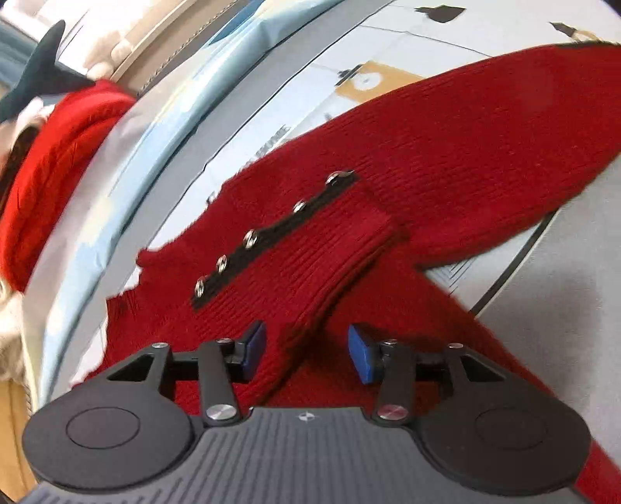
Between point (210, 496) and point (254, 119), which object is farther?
point (254, 119)

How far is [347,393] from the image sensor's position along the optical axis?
0.449 ft

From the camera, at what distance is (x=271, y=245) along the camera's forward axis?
0.617ft

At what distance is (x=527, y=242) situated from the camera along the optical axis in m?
0.140

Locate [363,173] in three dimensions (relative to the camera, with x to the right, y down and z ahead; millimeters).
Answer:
(38, -61, 197)

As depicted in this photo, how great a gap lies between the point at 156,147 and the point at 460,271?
0.486 meters

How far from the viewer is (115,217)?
44.3 cm

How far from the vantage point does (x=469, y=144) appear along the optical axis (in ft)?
0.546

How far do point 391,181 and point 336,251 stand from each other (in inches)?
2.68

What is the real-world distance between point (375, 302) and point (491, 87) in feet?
0.654

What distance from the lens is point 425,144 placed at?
0.182 m

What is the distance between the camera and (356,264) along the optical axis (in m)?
0.151

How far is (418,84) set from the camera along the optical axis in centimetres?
20.3

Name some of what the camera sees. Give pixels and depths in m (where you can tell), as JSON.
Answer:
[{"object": "bright red knit", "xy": [51, 163]}, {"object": "sleeve cuff", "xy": [349, 248], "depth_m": 0.155}, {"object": "shark plush", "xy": [39, 74]}]

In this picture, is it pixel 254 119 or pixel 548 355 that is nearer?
pixel 548 355

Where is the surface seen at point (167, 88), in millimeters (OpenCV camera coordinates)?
(-299, -360, 480)

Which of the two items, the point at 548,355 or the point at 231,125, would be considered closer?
the point at 548,355

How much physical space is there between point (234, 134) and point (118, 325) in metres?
0.293
